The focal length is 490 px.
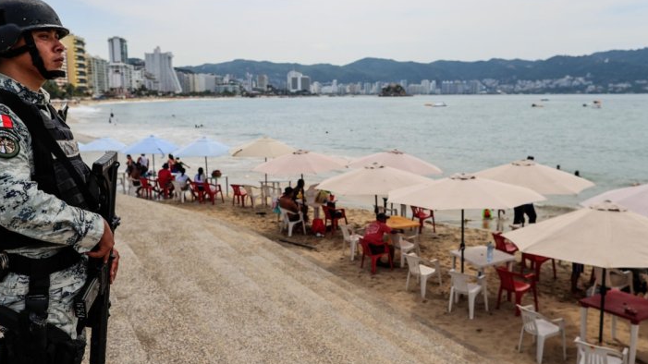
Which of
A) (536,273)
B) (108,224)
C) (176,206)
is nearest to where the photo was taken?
(108,224)

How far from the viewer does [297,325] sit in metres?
5.51

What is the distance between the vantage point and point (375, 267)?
9701 mm

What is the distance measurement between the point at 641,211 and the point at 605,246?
3567 mm

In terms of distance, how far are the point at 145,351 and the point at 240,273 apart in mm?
2643

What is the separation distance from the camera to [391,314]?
6880mm

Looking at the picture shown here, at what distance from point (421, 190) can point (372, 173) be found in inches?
77.8

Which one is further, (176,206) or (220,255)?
(176,206)

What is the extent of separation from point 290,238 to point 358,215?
3639mm

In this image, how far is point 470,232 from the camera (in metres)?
13.3

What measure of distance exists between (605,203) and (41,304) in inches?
247

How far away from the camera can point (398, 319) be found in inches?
265

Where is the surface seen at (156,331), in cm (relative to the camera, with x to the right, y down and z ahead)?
(-170, 152, 505)

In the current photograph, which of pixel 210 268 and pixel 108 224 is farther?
pixel 210 268

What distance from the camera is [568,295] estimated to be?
333 inches

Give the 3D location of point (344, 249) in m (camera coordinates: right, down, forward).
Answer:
(0.45, 1.50, 10.86)

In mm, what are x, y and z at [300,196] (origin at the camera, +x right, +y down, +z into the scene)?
(-638, 395, 13614)

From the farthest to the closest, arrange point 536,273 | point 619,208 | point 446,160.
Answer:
1. point 446,160
2. point 536,273
3. point 619,208

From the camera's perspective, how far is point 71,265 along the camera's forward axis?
6.87 ft

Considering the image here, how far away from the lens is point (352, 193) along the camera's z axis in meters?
9.99

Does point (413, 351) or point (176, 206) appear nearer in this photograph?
point (413, 351)

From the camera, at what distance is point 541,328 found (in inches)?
243

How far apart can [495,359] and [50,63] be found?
5.90 m
